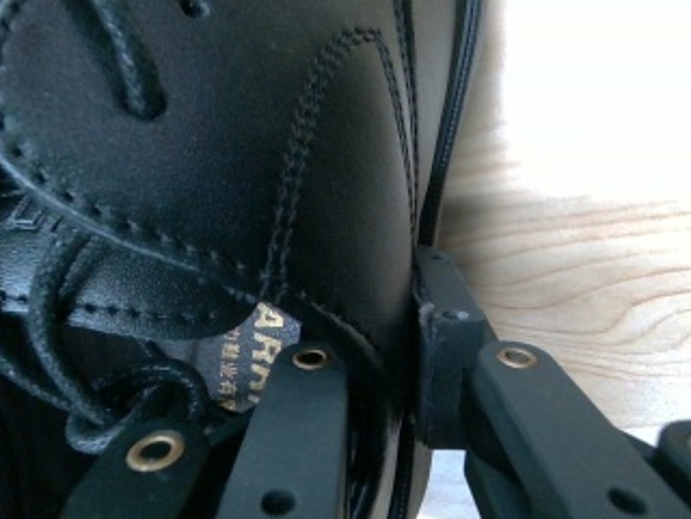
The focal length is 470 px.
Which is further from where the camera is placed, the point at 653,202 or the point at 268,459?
the point at 653,202

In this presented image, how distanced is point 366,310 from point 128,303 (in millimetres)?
35

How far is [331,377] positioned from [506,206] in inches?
3.96

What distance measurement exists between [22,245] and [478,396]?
2.82 inches

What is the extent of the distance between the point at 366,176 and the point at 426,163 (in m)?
0.05

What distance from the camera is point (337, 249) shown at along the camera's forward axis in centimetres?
7.1

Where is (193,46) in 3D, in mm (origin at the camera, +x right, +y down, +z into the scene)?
(-19, -27, 60)

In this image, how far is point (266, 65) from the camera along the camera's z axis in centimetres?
6.4

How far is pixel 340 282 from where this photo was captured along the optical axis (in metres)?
0.07

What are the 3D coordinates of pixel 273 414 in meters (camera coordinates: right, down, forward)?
(-0.010, 0.021, 0.065)

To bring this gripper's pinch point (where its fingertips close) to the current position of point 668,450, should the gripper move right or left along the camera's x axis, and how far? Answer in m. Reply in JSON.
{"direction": "right", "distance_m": 0.031}

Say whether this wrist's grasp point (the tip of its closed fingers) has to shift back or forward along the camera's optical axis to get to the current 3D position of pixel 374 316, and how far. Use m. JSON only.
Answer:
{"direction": "back", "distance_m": 0.035}

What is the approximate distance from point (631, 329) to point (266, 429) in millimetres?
124

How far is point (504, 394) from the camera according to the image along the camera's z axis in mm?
67

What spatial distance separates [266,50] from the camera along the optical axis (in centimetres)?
6.4

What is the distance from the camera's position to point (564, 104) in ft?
0.45

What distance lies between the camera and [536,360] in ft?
0.25

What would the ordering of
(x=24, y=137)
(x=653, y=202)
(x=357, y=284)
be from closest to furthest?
1. (x=24, y=137)
2. (x=357, y=284)
3. (x=653, y=202)

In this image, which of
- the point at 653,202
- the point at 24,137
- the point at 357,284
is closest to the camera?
the point at 24,137

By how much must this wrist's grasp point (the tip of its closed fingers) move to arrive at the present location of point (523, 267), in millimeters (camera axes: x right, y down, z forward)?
(48, -4, 39)

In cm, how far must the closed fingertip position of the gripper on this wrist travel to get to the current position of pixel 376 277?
3.5

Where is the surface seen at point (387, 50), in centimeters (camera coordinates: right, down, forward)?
(0.7, -3.6, 8.2)

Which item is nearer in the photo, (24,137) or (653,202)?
(24,137)

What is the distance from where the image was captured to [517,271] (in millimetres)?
153

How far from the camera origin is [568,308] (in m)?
0.15

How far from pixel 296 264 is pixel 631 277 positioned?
0.12 m

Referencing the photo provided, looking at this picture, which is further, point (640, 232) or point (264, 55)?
point (640, 232)
